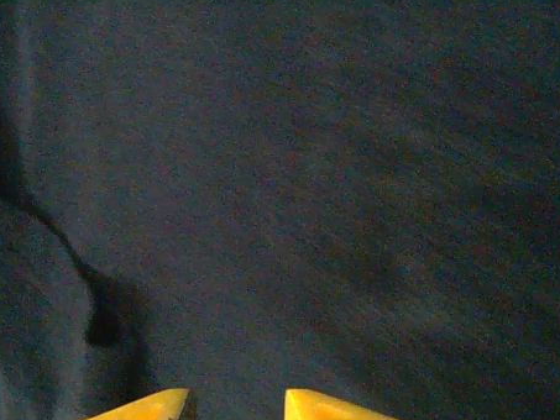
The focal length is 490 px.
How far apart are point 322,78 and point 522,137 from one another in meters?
0.040

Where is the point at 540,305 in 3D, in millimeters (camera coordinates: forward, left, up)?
(82, -42, -16)

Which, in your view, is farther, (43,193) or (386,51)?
(43,193)

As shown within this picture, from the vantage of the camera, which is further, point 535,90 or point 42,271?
point 42,271

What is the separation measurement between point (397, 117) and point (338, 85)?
15 mm

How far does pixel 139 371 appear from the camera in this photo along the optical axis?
15.5 cm

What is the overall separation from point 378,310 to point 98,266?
0.105m

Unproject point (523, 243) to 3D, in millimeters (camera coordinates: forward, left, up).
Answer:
(82, -39, -6)

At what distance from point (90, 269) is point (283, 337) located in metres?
0.086

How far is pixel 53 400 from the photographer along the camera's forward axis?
0.178 meters

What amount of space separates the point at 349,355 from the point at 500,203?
0.144 feet

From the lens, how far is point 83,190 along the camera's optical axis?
165mm

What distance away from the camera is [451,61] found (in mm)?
86

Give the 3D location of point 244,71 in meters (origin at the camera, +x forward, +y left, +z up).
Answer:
(0.115, 0.009, 0.032)

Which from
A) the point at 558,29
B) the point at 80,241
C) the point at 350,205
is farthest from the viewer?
the point at 80,241

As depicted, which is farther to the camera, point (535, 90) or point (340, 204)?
point (340, 204)

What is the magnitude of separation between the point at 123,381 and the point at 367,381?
94 millimetres

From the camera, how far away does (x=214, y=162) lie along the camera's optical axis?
0.407 feet

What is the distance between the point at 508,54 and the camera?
0.081 meters

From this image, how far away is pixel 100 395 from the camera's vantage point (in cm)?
15.8

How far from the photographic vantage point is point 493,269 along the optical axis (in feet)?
0.280

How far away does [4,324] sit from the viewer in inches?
7.26

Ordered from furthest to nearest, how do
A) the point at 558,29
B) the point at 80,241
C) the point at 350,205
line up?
the point at 80,241 > the point at 350,205 > the point at 558,29
